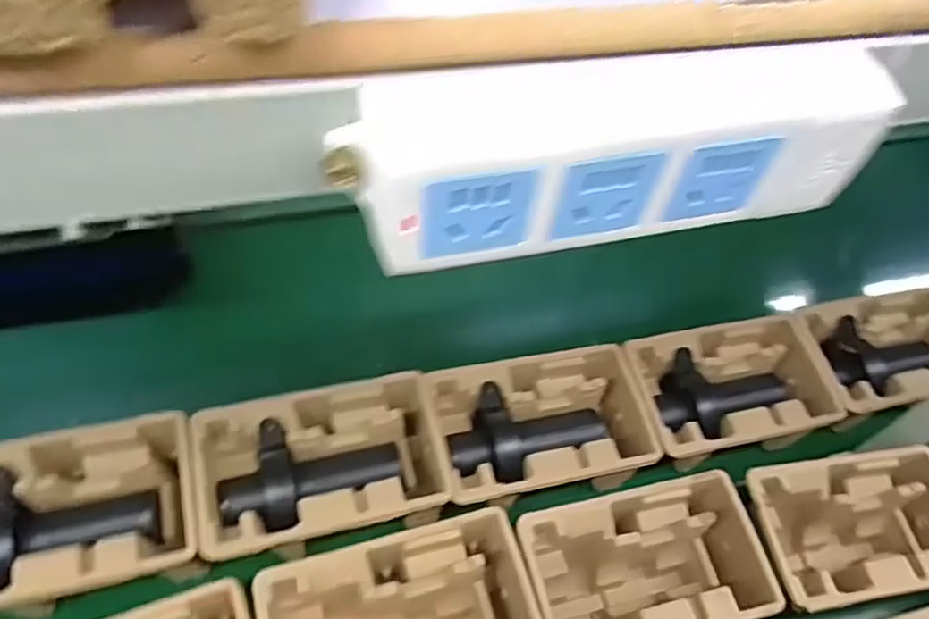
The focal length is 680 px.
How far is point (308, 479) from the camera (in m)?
0.640
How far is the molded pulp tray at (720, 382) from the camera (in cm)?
79.7
